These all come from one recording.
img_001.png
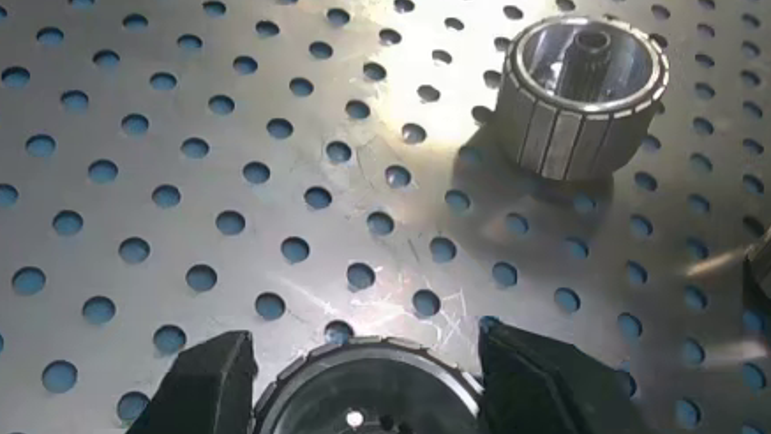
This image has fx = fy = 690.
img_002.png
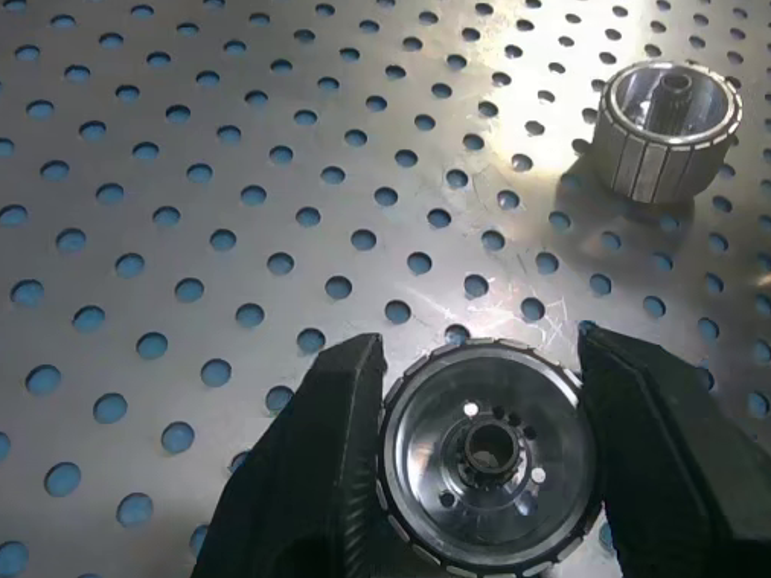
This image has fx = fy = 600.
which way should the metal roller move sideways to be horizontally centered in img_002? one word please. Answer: Left
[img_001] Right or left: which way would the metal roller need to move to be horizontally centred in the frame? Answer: Left
